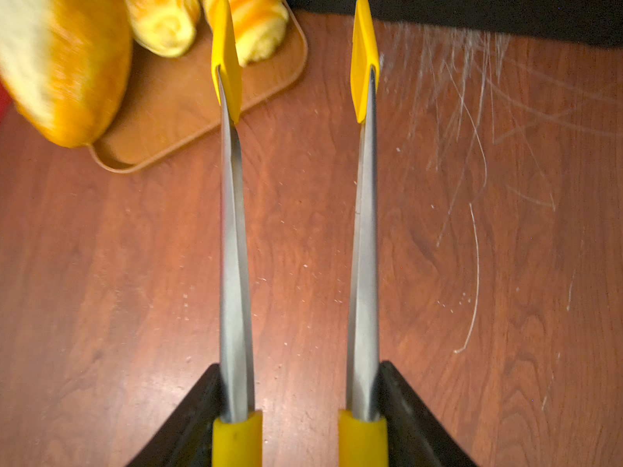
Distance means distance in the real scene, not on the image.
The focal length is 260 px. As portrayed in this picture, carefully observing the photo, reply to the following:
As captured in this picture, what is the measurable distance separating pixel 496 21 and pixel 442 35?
0.04 meters

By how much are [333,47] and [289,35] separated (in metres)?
0.04

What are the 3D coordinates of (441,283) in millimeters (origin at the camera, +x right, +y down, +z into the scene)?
(107, 38, 220)

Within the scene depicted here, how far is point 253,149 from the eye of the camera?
23.8 centimetres

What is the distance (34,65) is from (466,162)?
13.47 inches

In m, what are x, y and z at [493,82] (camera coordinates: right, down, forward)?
(0.160, -0.124, 0.234)

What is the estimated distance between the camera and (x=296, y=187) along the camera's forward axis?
23.3cm

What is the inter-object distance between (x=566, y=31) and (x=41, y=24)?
0.41 metres

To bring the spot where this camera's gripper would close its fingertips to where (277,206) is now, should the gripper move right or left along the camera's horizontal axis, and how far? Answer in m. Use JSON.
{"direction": "left", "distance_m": 0.028}

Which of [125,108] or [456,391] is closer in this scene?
[456,391]

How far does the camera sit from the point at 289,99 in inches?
9.50

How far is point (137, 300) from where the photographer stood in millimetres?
231

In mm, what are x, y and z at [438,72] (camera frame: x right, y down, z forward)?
(114, -135, 237)

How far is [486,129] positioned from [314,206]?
0.530 ft

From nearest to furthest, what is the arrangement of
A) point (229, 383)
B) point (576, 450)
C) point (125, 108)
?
point (229, 383) < point (576, 450) < point (125, 108)

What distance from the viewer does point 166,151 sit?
23.7cm

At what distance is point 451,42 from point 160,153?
0.28 m

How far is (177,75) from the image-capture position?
246 mm

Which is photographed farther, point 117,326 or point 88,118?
point 117,326

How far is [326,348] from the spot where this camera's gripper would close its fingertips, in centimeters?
13.0

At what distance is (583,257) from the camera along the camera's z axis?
0.22 metres

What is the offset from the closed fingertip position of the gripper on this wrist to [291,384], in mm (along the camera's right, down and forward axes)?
(-15, 67, 122)

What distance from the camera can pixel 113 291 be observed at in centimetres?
23.2

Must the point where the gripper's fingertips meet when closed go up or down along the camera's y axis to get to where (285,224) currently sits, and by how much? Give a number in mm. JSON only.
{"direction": "up", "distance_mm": 57}

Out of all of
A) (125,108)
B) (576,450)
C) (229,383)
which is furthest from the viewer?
(125,108)

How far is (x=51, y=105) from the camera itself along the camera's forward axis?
0.635ft
